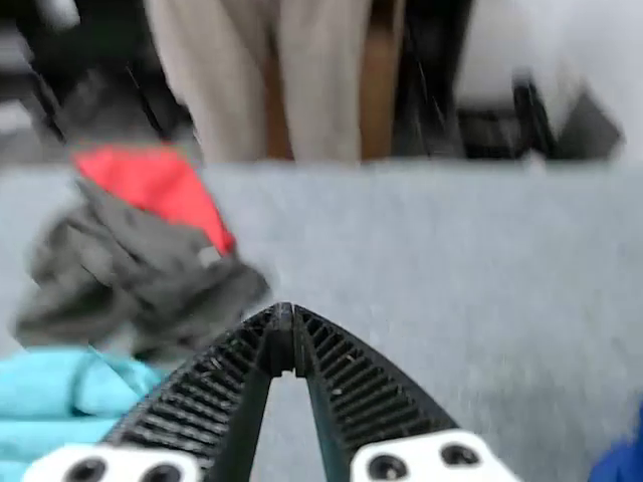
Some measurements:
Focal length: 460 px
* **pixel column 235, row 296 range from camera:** 43.6cm
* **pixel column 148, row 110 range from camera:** 167.7cm
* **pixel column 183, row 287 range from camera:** 42.9cm
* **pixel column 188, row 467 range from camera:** 7.2cm
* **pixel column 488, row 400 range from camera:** 36.2cm
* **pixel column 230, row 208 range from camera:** 53.3cm
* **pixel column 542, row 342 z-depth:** 38.8cm
